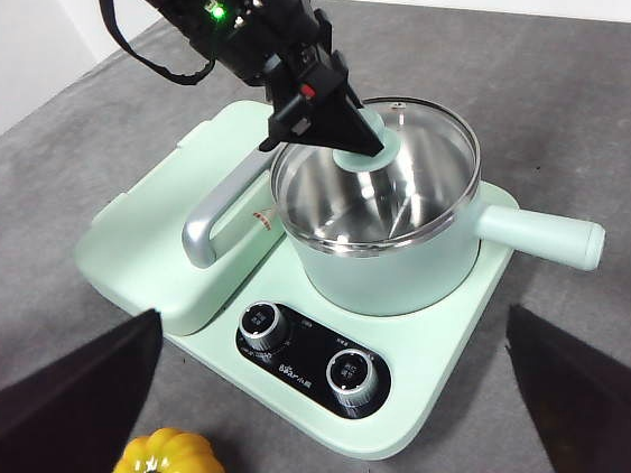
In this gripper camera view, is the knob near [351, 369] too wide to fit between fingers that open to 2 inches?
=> nope
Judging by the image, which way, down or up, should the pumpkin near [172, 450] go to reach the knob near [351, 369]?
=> up
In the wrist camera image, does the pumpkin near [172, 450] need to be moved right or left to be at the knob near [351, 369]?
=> right
